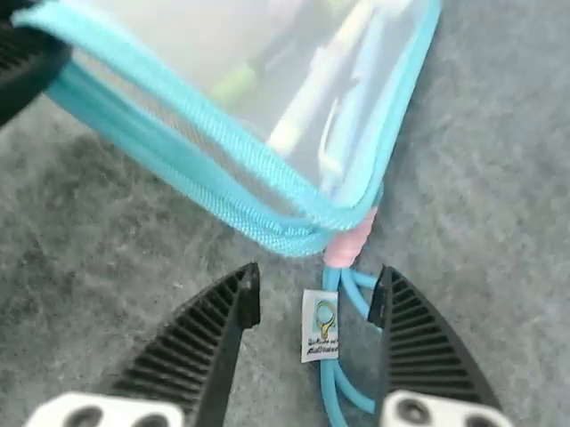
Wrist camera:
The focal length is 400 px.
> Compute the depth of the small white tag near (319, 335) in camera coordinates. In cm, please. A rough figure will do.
18 cm
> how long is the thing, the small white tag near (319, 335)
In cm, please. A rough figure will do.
3 cm
